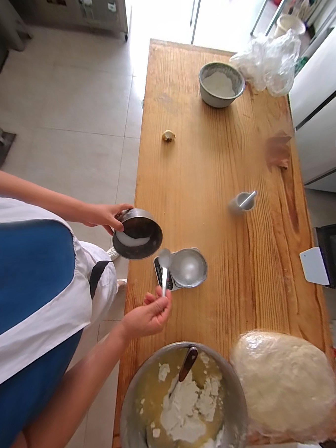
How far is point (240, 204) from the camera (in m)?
0.591
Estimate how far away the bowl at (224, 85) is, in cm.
77.5
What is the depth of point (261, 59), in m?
0.707
